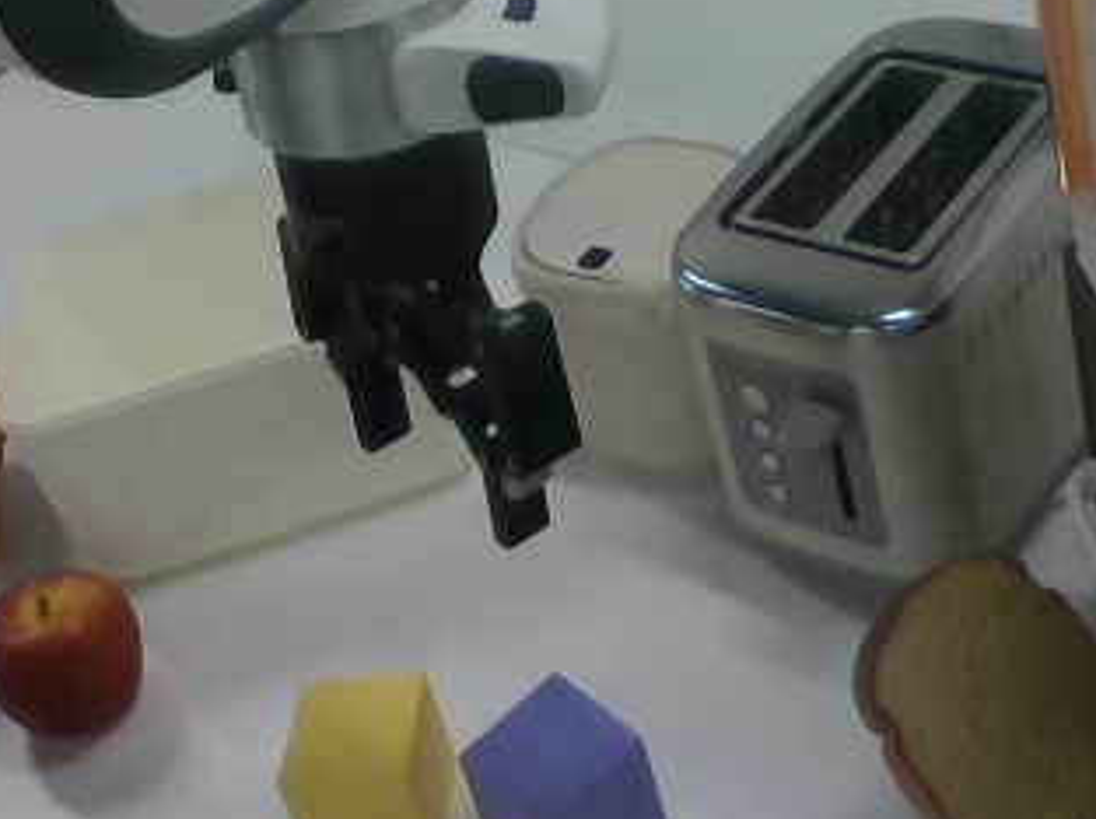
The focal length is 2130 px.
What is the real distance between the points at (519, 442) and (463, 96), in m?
0.126
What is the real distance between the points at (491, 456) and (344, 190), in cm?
11.3
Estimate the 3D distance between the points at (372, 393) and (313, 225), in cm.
12.8
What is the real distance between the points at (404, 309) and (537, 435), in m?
0.066
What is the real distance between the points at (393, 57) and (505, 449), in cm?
14.9
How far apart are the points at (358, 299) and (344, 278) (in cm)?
4.1
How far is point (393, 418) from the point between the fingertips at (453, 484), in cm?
4.5
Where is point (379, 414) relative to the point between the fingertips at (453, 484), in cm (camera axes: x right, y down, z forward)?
-3.1, -2.4, 2.4
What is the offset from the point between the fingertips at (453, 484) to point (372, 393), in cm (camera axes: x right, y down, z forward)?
-3.3, -3.3, 1.8
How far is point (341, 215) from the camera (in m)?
0.724
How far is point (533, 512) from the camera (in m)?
0.774
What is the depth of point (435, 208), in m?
0.729
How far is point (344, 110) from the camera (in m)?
0.696
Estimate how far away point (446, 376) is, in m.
0.769
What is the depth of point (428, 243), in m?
0.732
